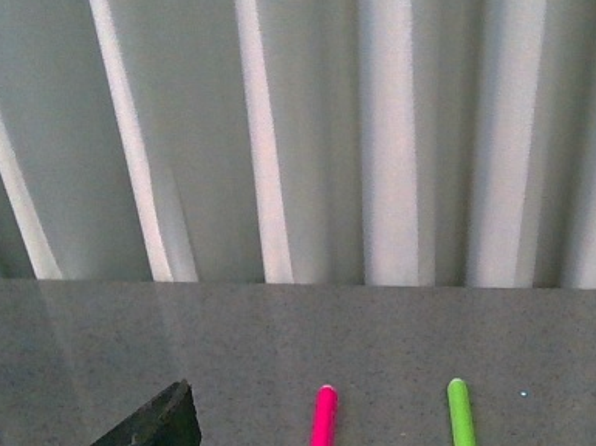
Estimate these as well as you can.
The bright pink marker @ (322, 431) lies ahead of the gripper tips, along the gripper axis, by 26 cm.
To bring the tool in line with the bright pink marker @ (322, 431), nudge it left.
